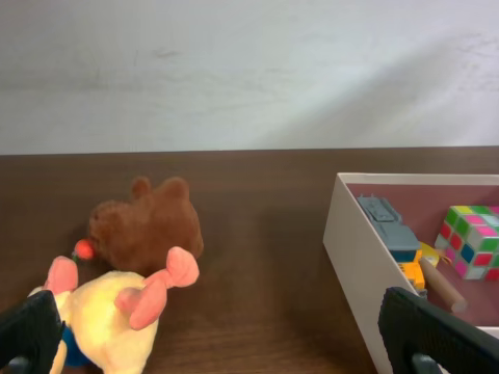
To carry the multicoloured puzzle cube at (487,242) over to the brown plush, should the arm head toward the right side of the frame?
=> No.
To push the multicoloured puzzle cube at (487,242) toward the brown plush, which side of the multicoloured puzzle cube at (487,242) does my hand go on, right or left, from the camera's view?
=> Right.
